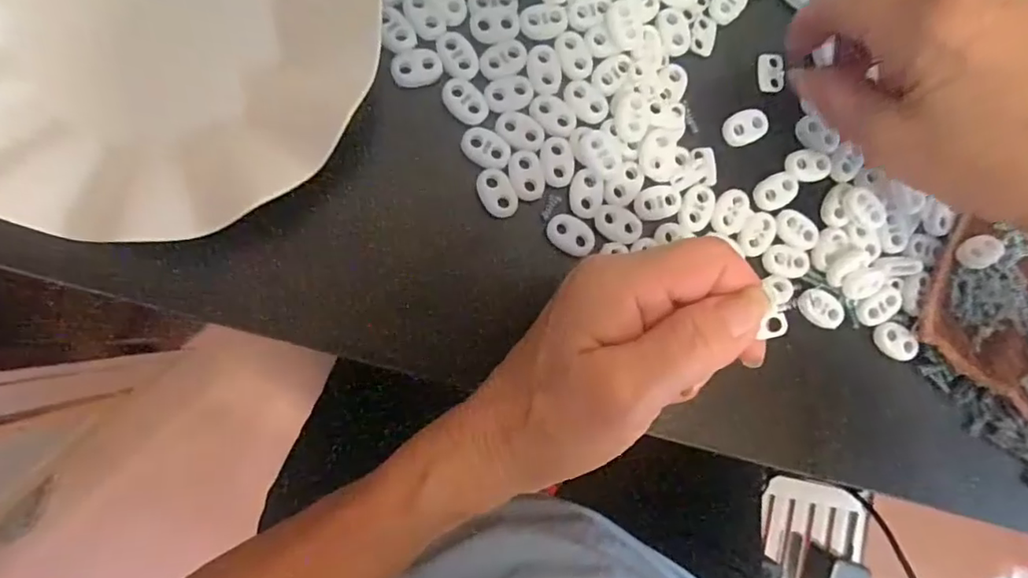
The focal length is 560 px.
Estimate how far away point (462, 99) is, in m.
0.25
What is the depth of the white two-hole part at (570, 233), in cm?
25.4
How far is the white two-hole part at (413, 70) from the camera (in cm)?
24.7
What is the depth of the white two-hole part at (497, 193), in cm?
24.8
